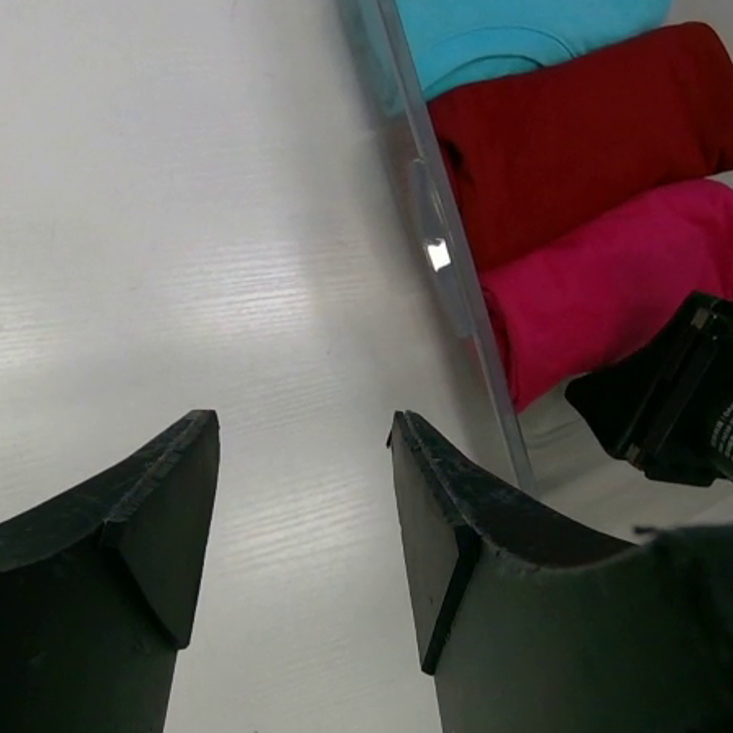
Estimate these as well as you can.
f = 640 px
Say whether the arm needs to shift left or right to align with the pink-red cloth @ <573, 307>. right
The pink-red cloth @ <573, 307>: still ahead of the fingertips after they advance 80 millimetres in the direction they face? yes
